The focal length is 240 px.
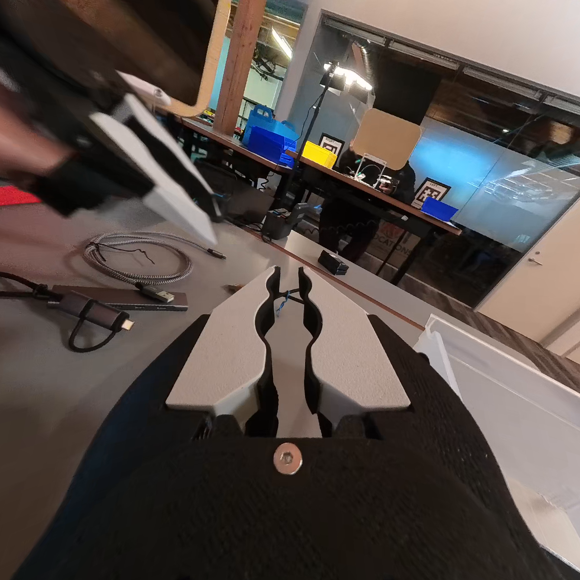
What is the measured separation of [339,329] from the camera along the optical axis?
8.9 centimetres

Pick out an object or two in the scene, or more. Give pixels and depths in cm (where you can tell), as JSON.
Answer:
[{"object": "black cable", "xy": [287, 296]}, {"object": "coiled grey braided cable", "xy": [138, 260]}, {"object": "dark adapter", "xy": [94, 314], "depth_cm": 18.6}, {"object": "slim dark hub", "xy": [125, 302], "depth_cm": 22.3}]

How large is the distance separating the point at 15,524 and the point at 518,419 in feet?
1.136

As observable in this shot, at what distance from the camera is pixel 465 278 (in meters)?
3.488

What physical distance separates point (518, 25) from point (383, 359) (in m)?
4.281

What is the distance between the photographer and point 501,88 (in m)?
2.762

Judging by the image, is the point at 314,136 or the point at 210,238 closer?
the point at 210,238

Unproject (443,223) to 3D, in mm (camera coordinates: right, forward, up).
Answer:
(892, 1415, 386)

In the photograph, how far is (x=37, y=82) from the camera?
103 mm

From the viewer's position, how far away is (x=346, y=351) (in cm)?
8.0

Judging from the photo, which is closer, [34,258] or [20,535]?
[20,535]

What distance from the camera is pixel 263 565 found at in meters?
0.038

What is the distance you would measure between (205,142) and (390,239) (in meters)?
2.848

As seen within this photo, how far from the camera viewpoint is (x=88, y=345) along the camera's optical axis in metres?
0.183

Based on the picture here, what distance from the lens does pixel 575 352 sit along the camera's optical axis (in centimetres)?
320.9

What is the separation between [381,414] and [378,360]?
0.017m

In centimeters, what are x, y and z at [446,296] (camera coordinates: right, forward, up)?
(231.4, 360.9, -9.2)
